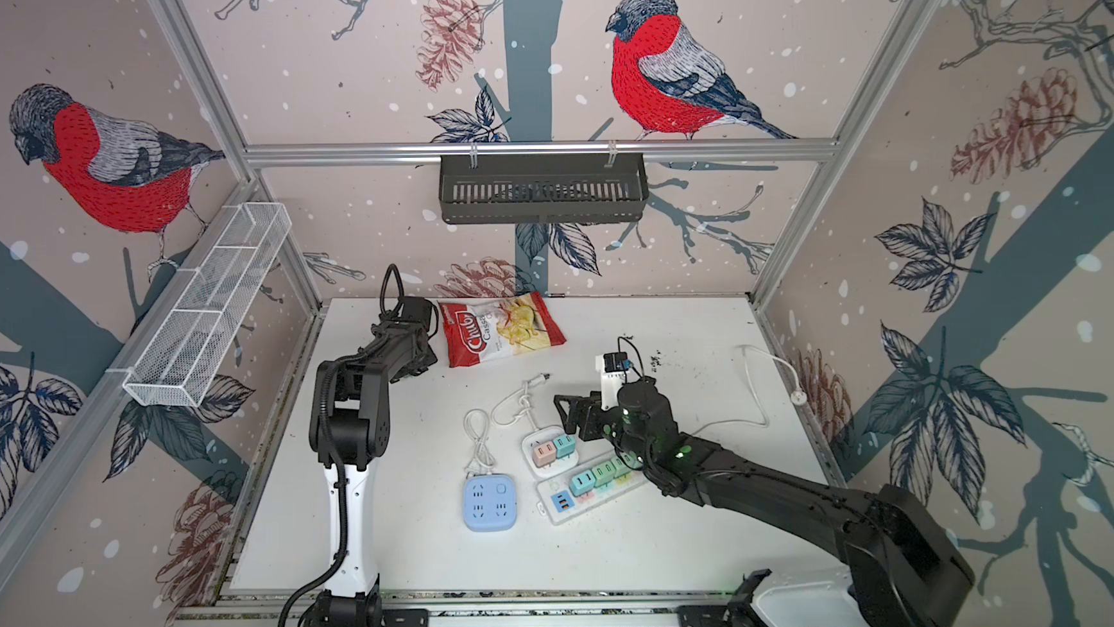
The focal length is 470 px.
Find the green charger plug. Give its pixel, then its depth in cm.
(601, 474), 84.9 cm
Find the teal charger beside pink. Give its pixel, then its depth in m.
(564, 445), 0.886 m
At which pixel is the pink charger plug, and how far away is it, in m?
(543, 455), 0.875 m
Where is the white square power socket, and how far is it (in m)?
(559, 467), 0.903 m
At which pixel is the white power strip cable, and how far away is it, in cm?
(798, 397), 101.7 cm
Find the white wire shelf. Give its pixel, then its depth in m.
(248, 242), 0.920 m
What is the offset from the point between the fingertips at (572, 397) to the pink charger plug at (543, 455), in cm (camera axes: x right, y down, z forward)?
-5.1, 11.3, 2.8
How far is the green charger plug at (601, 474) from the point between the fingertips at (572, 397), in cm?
15.0
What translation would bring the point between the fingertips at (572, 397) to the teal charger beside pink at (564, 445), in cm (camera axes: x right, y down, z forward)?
-1.1, 9.6, 3.9
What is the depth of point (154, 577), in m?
0.739
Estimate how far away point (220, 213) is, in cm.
89.1
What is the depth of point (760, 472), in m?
0.557
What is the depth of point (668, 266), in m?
1.212
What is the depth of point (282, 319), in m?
1.146
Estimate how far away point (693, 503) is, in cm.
62.1
